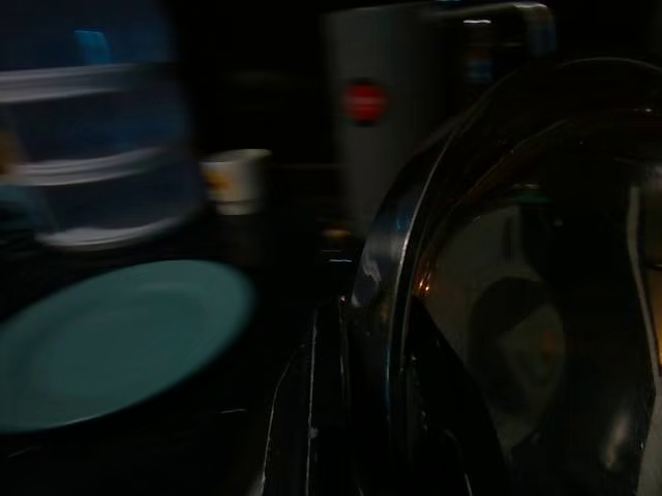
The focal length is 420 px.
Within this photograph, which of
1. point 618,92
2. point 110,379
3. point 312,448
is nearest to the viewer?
point 312,448

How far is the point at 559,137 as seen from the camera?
12.3cm

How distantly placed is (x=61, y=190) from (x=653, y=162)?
2.207ft

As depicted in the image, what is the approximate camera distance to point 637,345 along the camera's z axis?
0.150 m

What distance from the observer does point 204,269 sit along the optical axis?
0.439 m

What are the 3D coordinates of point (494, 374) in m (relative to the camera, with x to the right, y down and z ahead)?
(0.055, 0.044, 0.138)

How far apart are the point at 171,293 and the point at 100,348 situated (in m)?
0.086

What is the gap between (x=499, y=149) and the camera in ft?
0.357

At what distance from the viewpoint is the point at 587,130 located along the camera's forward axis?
0.412 ft

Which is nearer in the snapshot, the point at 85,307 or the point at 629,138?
the point at 629,138

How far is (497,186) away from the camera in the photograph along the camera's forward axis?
0.125 m

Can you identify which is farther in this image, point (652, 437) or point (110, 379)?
point (110, 379)

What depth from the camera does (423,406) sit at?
6.7 centimetres

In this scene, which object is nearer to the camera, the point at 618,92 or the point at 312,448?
the point at 312,448

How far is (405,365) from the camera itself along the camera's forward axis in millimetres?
74

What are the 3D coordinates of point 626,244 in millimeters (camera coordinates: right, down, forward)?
(106, 1, 148)

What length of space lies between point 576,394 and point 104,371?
319 mm

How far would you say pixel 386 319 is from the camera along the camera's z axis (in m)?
0.075

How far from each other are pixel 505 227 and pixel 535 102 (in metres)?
0.047

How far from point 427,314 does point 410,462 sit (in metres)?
0.026

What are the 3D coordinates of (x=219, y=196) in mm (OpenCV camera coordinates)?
(-179, -75, 674)

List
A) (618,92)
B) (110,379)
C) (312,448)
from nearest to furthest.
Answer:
(312,448) → (618,92) → (110,379)

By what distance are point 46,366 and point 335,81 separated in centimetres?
38.8
